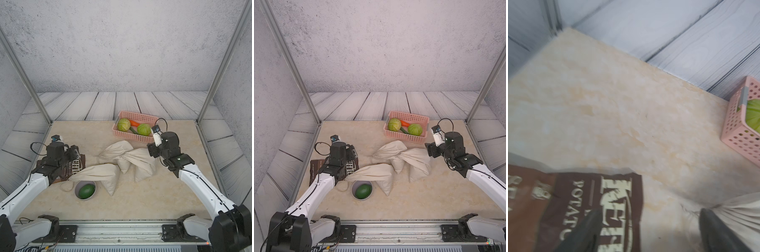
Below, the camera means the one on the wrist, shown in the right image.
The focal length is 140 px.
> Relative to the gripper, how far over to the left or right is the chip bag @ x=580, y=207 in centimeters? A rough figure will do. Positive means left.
+9
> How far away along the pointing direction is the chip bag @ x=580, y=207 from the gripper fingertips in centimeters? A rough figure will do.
6
